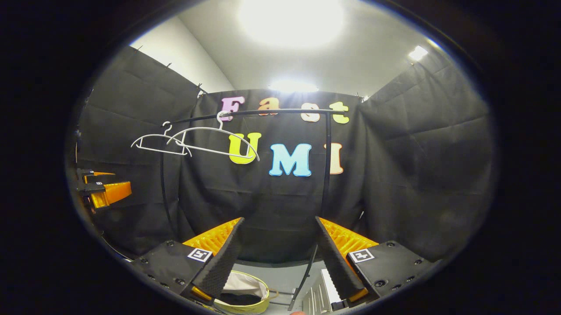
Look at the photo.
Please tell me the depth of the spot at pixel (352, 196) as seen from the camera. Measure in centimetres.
104.6 cm

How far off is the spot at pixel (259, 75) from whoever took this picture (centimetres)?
248.1 cm

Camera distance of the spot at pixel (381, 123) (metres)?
0.852 m

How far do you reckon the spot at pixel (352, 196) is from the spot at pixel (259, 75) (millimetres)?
3012 mm

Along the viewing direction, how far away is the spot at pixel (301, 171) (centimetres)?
112.6 cm

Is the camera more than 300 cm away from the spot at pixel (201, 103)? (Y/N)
N

